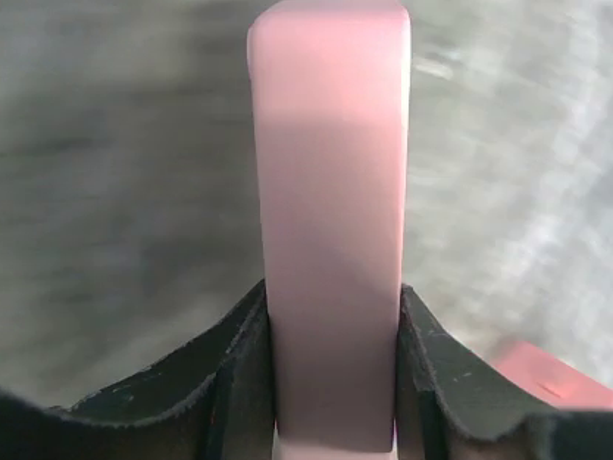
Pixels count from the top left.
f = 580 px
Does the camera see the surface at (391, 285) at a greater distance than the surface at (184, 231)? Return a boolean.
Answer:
False
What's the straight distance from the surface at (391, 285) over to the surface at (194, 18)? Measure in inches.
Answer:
2.9 in
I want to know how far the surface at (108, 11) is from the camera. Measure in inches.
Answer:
4.8 in
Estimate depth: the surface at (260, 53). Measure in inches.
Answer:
3.8 in
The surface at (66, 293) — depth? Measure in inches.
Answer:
5.5 in
